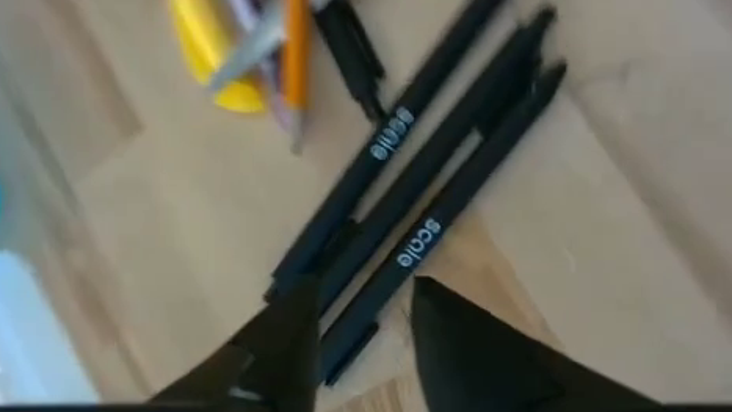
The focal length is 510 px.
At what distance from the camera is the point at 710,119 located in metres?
0.15

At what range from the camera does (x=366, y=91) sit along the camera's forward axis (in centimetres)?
16.0

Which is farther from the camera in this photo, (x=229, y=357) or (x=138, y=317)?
(x=138, y=317)

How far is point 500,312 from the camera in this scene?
16.7 cm

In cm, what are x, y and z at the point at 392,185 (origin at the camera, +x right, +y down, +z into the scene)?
(0.8, -0.6, 16.2)

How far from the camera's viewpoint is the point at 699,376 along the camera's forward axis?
0.507 feet

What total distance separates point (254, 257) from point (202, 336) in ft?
0.12

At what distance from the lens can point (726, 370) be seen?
15.3 cm

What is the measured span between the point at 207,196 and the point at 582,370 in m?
0.14

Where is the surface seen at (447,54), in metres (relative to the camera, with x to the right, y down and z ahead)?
(0.024, -0.046, 0.156)

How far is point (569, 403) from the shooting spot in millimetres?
59

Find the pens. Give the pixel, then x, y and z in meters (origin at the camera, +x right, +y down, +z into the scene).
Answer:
(445,204), at (0.024, 0.000, 0.158)

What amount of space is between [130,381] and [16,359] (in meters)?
0.05

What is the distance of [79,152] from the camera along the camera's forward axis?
18.7 centimetres

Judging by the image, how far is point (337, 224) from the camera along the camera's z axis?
0.17 meters

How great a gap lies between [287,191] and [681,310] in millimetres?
125

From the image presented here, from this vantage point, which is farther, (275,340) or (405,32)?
(405,32)
